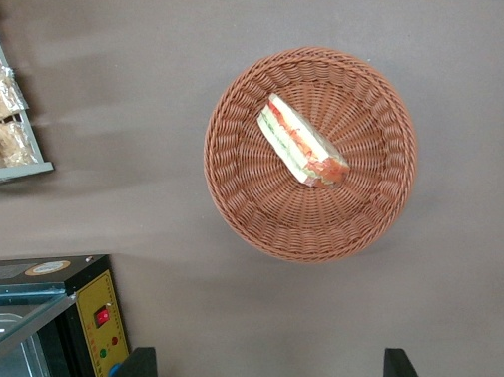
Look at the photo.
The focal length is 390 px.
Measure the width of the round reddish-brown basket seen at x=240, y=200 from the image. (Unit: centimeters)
29.2 cm or so.
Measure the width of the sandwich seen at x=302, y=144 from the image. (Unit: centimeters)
5.7 cm or so.
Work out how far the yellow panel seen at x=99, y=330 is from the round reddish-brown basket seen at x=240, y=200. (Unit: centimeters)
Just about 30.0 cm.
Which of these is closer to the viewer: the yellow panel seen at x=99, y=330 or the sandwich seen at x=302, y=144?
The sandwich is closer.
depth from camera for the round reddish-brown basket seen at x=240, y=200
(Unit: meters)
Around 0.584 m.
